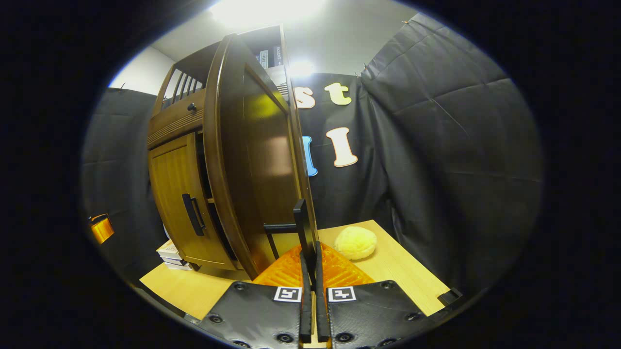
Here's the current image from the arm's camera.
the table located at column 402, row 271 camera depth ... 38.4 centimeters
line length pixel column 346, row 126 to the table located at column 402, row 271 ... 110.5 centimeters
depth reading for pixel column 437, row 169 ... 54.6 centimeters
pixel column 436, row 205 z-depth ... 59.1 centimeters
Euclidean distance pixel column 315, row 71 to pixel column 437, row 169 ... 136.0 centimeters
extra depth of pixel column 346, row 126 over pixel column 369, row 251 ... 59.9 centimeters
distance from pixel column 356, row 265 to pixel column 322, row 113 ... 114.8 centimeters
